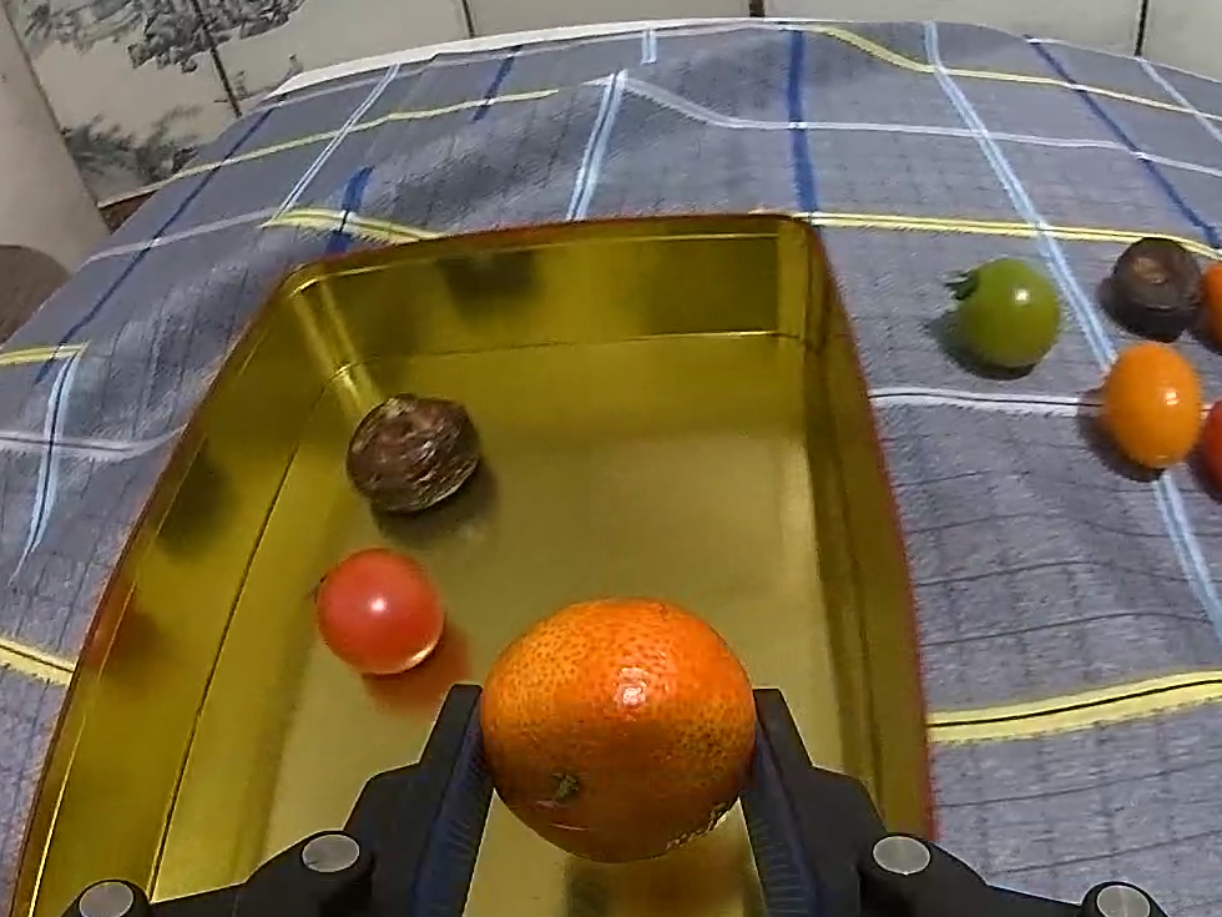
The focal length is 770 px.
Q: Measuring x from the photo's centre, increasing to the right, is the brown round fruit located at (408, 452)'s horizontal error negative or positive?
A: negative
Q: After rotating this photo by 360 degrees, is the orange mandarin located at (616, 725) to the right or left of the green tomato located at (1009, 311)?
A: left
Q: Which of the orange mandarin located at (616, 725) or the orange fruit located at (1154, 403) survives longer if the picture is cropped upward from its bottom?
A: the orange fruit
Q: The brown round fruit located at (408, 452) gets reached by a sideways scan starting at the image centre if the scan goes which way, right or left?
A: left
Q: Placing cropped thumbnails of the red tomato located at (379, 608) and the green tomato located at (1009, 311) side by side in their original left-to-right order, which would be at the left end, the green tomato located at (1009, 311) or the red tomato located at (379, 608)?
A: the red tomato
Q: If a flash went off at the camera, which object would its light reach last, the orange mandarin located at (616, 725) or the green tomato located at (1009, 311)?
A: the green tomato
